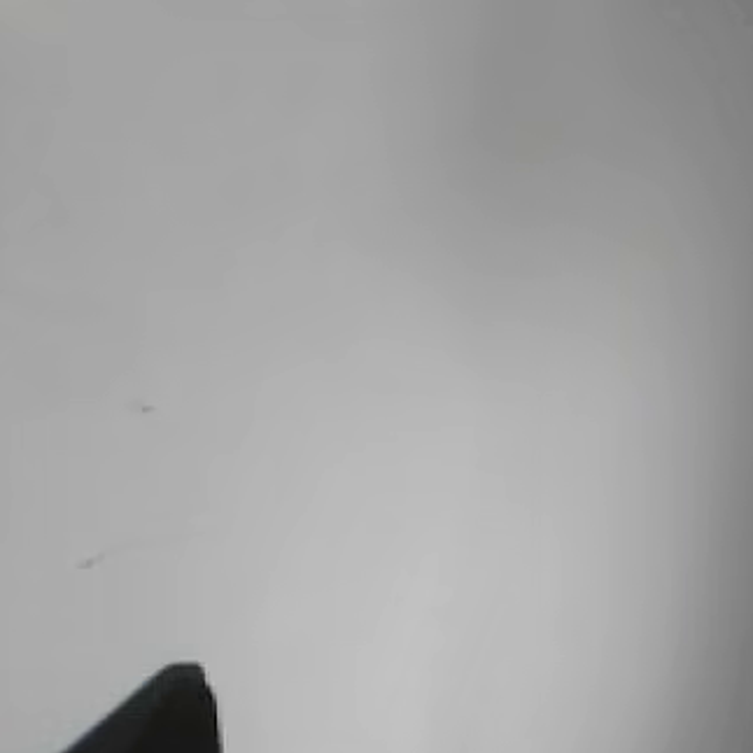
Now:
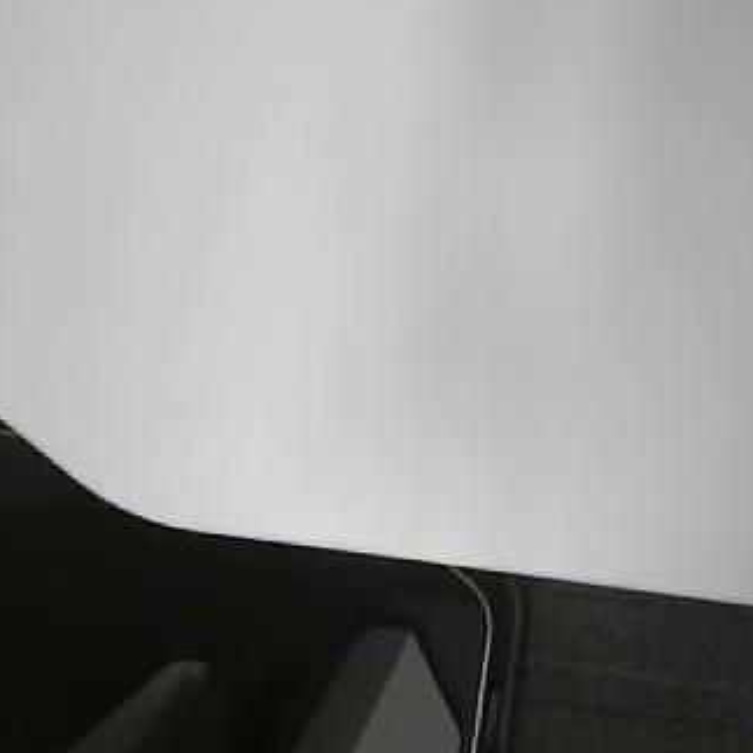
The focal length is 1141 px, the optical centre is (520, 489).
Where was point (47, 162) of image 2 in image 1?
hidden
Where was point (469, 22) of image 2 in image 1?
[449, 645]
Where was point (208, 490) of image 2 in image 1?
out of view
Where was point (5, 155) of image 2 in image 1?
hidden
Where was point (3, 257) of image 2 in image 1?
out of view
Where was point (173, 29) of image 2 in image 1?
[232, 646]
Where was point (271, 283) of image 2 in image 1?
out of view
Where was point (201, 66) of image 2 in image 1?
[253, 670]
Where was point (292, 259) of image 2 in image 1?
out of view
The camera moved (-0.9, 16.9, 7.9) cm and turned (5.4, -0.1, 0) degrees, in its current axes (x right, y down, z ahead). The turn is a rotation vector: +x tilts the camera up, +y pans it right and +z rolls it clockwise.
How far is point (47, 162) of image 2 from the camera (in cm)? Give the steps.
In image 1: hidden, so can't triangulate
Depth ≈ 24.2 cm
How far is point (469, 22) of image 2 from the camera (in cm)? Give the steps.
In image 1: (449, 645)
Lens distortion: small
Corrected for the turn = (449, 645) rotated by (-5.4, 0.1, 0) degrees = (450, 756)
Parallax in y = 756 - 22 = 734 px
Pixels from centre = 756 - 489 = 267 px
Depth = (focal length * move down - pixels from centre * move ahead) / parallax = (1141 * 16.9 - 267 * 7.9) / 734 = (19282.9 - 2109.3) / 734 = 17173.6 / 734 = 23.4 cm
